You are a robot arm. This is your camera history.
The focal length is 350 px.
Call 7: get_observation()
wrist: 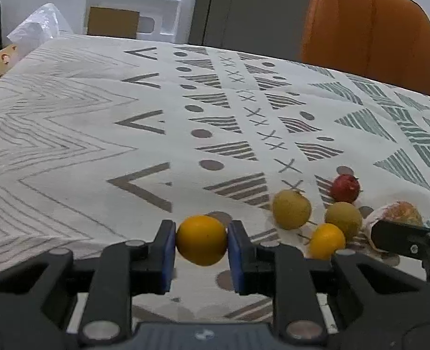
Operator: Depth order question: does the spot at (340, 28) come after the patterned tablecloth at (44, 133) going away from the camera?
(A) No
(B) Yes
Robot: (B) Yes
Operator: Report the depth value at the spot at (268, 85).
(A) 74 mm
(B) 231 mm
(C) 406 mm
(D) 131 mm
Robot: (C) 406 mm
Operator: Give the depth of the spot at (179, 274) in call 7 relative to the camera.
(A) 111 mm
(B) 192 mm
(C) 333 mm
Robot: (B) 192 mm
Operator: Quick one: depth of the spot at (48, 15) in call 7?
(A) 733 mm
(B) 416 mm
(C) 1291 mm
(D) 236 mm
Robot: (C) 1291 mm
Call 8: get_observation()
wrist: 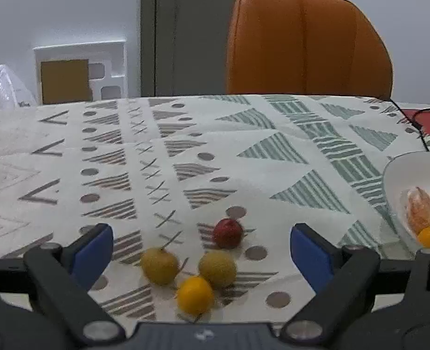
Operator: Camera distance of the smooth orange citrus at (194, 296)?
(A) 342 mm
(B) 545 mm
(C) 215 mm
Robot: (C) 215 mm
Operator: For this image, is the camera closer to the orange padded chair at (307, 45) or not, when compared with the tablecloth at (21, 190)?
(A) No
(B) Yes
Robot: (A) No
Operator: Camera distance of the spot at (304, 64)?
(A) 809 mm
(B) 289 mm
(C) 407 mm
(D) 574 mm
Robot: (A) 809 mm
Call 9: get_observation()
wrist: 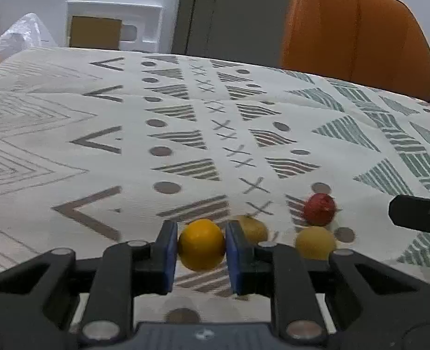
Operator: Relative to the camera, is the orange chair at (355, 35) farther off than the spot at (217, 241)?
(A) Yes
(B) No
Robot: (A) Yes
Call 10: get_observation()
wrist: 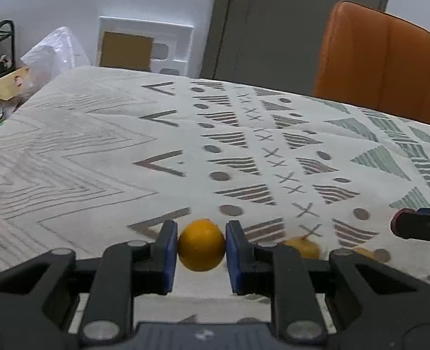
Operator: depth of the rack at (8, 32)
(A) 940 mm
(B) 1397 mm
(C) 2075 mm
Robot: (B) 1397 mm
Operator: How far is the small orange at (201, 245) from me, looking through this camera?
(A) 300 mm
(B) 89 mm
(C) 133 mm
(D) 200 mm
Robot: (C) 133 mm
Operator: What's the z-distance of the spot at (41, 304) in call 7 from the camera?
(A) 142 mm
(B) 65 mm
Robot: (B) 65 mm
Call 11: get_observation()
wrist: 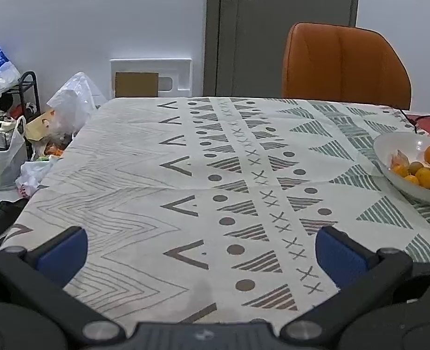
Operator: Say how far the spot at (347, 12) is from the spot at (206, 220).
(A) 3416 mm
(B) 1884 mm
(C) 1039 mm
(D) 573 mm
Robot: (B) 1884 mm
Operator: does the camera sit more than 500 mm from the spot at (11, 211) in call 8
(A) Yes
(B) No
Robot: (B) No
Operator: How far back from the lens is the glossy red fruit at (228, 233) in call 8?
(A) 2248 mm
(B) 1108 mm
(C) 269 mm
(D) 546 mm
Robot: (C) 269 mm
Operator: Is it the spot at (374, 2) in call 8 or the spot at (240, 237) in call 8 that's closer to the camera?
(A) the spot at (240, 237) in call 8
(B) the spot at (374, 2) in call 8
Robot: (A) the spot at (240, 237) in call 8
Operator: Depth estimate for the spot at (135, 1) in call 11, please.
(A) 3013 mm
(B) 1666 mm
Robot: (B) 1666 mm
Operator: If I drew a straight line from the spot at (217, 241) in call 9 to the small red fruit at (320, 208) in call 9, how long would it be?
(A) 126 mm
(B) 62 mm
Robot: (A) 126 mm
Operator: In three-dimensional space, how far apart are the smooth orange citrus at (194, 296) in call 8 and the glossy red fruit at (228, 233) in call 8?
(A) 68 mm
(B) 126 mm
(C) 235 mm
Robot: (A) 68 mm
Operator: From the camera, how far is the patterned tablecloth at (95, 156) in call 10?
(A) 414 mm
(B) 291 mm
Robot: (B) 291 mm
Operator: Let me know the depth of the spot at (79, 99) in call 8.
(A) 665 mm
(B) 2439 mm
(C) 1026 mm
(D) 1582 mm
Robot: (D) 1582 mm
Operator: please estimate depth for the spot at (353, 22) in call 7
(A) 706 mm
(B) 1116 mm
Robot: (A) 706 mm
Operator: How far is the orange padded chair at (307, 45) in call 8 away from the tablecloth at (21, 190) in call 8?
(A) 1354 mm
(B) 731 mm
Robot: (B) 731 mm
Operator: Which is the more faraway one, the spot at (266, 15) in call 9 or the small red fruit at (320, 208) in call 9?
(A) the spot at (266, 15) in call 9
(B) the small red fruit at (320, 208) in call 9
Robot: (A) the spot at (266, 15) in call 9
